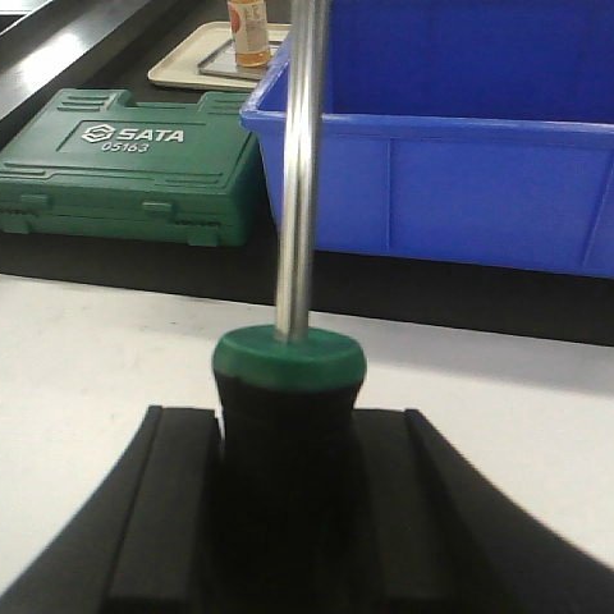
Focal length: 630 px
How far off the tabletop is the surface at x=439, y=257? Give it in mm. 53 mm.
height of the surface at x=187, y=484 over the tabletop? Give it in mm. 414 mm.
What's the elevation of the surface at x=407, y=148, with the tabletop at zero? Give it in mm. 185 mm.
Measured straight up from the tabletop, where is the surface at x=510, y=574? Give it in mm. 423 mm.
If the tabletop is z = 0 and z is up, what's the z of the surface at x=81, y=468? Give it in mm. 0 mm.
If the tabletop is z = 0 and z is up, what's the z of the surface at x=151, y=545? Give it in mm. 421 mm.
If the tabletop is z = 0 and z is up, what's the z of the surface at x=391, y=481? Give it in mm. 409 mm.
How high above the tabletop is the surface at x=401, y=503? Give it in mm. 411 mm.
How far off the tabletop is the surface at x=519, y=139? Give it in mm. 204 mm.
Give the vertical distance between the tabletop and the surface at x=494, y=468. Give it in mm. 0 mm.
